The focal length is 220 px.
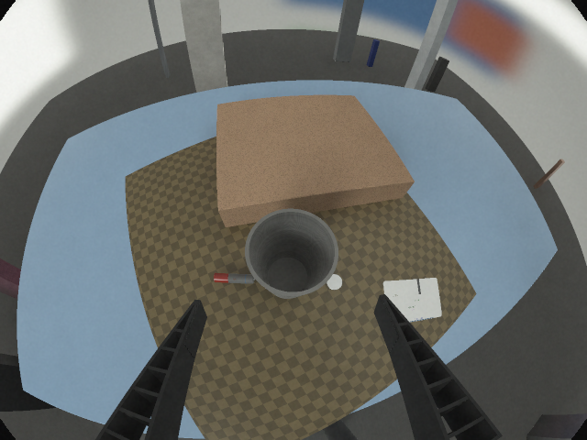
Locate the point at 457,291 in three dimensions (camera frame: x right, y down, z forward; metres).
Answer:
(0.230, 0.101, 0.238)

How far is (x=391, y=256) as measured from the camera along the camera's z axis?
10.25 inches

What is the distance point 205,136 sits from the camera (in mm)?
346

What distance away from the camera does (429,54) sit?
3.692 feet

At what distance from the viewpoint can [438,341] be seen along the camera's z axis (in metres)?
0.207

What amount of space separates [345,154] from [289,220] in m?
0.148

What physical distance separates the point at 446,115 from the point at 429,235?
0.449m

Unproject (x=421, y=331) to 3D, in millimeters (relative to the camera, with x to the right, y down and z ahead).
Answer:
(156, 136, 214)

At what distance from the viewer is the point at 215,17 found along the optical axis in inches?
34.00

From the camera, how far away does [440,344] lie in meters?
0.205

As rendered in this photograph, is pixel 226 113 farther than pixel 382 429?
No

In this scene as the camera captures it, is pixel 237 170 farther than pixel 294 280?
Yes

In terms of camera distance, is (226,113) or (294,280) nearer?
(294,280)

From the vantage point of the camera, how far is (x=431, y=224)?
28.9 centimetres

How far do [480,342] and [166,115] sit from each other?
1681 millimetres

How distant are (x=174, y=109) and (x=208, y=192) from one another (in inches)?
10.42

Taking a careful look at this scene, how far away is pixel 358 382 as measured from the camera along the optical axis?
0.608 feet

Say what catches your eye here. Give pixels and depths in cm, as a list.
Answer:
- card (415, 298): 23.3 cm
- cup (291, 252): 23.8 cm
- coin (335, 282): 23.9 cm
- battery (234, 278): 22.5 cm
- box (302, 157): 27.4 cm
